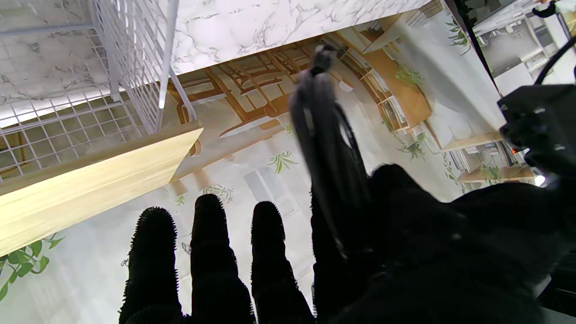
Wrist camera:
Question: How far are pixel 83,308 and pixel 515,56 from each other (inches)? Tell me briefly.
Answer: Straight line: 132.2in.

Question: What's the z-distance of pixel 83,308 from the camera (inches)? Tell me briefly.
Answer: Looks like 19.2in.

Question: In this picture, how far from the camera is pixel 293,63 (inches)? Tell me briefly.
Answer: 33.7in from the camera.

